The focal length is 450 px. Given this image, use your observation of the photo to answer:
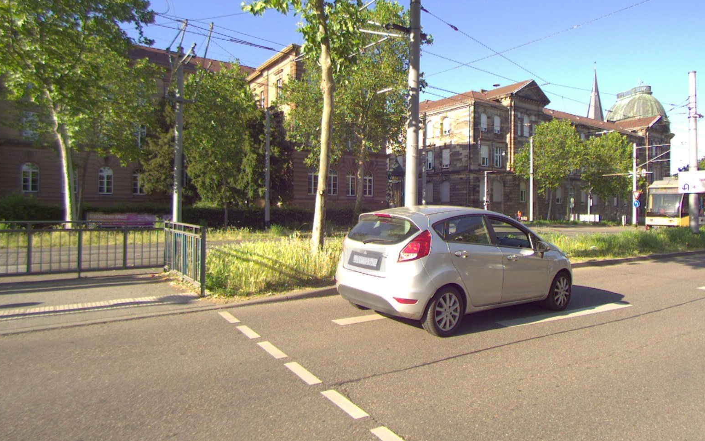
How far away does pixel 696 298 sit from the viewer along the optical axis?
24.5ft

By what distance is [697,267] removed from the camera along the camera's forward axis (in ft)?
36.9

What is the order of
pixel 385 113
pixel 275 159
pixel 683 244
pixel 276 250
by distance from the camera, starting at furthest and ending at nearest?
1. pixel 275 159
2. pixel 385 113
3. pixel 683 244
4. pixel 276 250

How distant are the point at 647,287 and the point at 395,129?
86.9 ft

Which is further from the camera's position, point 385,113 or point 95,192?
point 95,192

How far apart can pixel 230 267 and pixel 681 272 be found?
1018 cm

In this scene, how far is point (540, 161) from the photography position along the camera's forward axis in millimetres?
55647

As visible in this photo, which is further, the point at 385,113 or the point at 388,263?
the point at 385,113

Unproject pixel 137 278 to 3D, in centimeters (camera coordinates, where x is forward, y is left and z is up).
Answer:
(804, 376, -97)

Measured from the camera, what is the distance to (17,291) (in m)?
6.83

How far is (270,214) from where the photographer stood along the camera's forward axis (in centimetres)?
3109

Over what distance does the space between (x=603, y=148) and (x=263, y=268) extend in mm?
63445

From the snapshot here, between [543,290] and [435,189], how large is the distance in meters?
58.0

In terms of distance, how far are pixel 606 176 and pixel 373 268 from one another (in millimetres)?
67614

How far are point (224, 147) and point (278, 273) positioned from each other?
867 inches

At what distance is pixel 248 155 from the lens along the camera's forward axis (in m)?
38.0

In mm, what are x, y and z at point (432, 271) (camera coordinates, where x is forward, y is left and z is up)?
(5000, -896, -546)

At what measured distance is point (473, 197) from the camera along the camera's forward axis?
5814 centimetres

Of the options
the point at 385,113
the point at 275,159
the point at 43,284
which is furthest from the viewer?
the point at 275,159

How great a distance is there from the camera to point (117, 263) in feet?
33.2

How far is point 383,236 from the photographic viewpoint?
4.84m

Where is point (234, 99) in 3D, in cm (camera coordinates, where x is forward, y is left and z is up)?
(2699, 711, 700)
